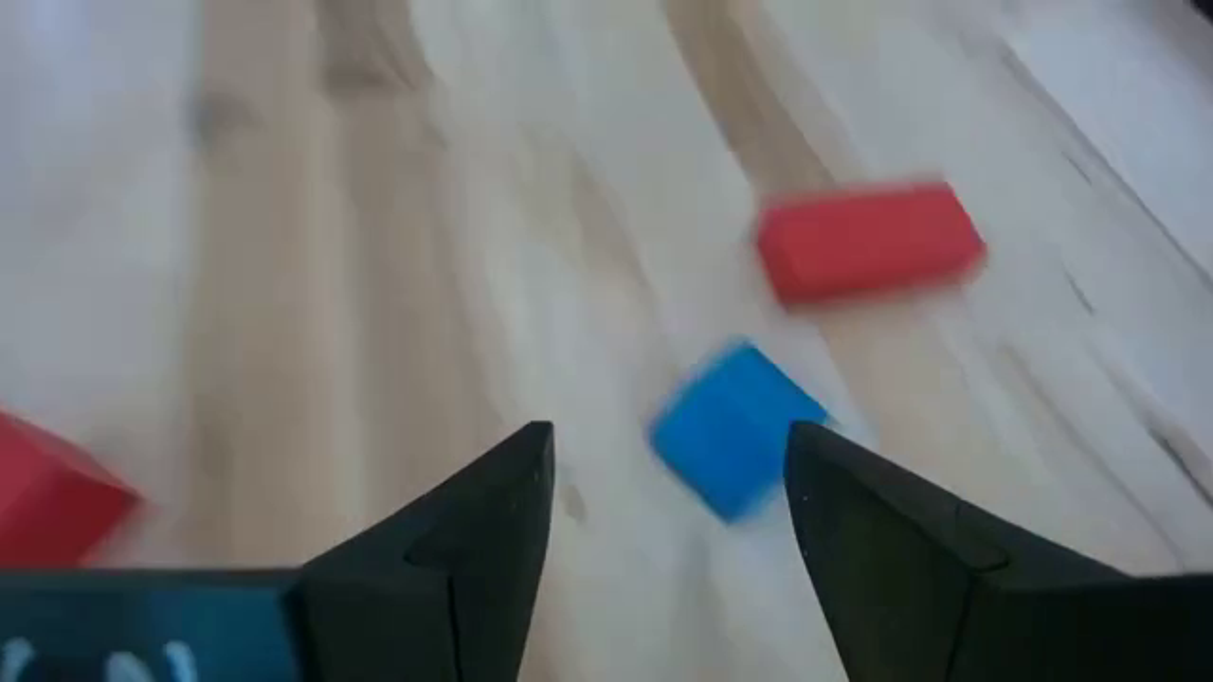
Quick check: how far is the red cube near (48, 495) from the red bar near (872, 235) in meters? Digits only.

0.204

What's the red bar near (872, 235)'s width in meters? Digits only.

0.032

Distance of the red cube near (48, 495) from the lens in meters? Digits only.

0.127

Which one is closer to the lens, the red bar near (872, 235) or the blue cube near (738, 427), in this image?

blue cube

